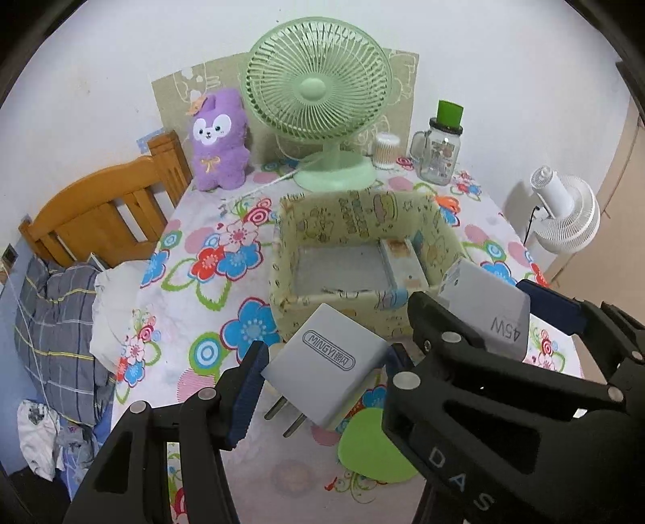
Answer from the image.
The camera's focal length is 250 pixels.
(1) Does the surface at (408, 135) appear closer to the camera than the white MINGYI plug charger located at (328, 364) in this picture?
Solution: No
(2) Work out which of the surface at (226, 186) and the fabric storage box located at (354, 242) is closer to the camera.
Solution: It looks like the fabric storage box located at (354, 242) is nearer.
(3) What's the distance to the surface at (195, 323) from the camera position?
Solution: About 297 mm.
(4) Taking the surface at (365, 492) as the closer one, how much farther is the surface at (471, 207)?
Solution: My estimate is 256 mm.
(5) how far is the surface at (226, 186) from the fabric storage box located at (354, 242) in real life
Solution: Roughly 322 mm.
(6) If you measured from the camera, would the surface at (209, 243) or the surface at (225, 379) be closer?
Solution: The surface at (225, 379), I think.
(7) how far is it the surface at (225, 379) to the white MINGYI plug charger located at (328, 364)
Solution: Approximately 43 mm.
